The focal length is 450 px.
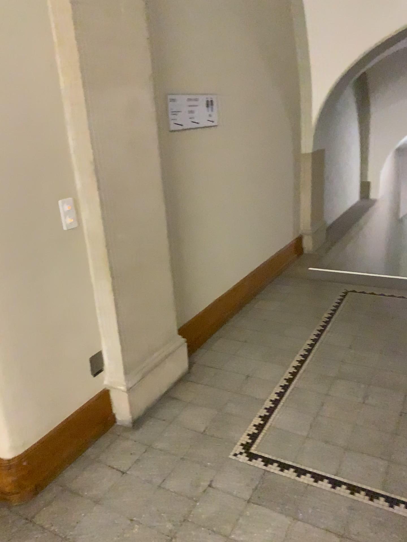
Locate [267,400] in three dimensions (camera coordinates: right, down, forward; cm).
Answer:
(37, 78, 261)

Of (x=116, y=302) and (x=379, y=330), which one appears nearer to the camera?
(x=116, y=302)

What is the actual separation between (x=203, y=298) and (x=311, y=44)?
283 cm

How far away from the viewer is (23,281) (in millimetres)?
1946

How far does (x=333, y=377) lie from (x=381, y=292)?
149 cm

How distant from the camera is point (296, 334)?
3.36 meters

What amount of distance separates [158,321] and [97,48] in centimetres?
150

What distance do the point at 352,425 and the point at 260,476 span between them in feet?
1.97

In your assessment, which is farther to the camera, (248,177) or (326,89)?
(326,89)

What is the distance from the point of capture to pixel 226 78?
339cm

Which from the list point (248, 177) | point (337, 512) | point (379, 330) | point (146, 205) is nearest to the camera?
point (337, 512)

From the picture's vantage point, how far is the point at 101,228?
220 cm

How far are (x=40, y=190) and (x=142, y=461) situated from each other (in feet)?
4.54

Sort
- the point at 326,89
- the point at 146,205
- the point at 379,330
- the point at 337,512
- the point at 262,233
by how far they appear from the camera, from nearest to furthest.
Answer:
1. the point at 337,512
2. the point at 146,205
3. the point at 379,330
4. the point at 262,233
5. the point at 326,89

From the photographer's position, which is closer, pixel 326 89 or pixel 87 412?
pixel 87 412

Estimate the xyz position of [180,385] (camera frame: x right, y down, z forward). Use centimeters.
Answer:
(-14, 76, 283)

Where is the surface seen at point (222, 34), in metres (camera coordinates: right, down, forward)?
(0.15, -1.68, 3.27)

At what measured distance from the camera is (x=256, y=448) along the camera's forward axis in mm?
2236

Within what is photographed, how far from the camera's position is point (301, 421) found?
94.9 inches

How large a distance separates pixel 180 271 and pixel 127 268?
77 cm

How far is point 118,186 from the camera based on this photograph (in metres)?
2.25

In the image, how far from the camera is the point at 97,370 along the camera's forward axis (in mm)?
2420

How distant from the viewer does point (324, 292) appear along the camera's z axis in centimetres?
411
